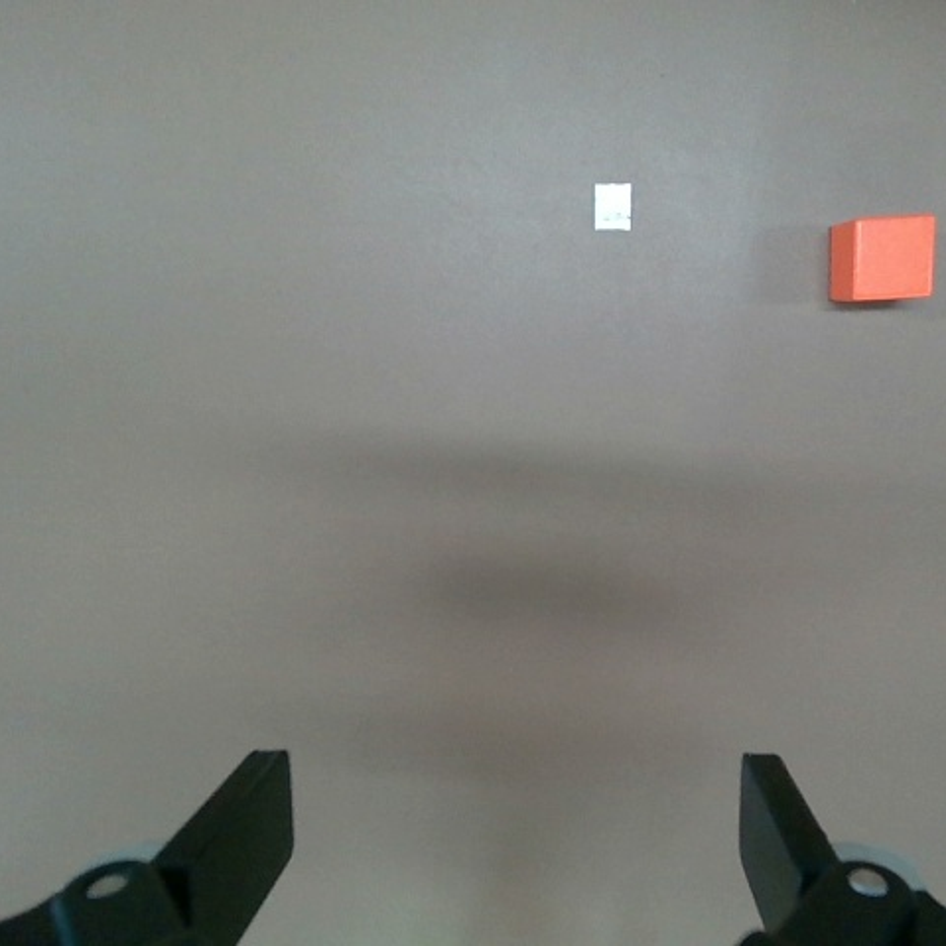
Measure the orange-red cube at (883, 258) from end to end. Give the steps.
Physical span ≈ 6.1 cm
Opposite edges: (830, 258), (933, 258)
Span in pixels = 933 - 830 = 103 px
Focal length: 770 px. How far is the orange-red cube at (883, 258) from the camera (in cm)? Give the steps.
Depth = focal length * physical span / span in pixels = 770 * 6.1 / 103 = 45.6 cm
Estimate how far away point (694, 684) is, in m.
0.585
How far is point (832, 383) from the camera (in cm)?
53.1
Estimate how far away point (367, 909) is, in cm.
63.9
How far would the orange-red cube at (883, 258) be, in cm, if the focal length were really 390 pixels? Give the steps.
Depth = focal length * physical span / span in pixels = 390 * 6.1 / 103 = 23.1 cm
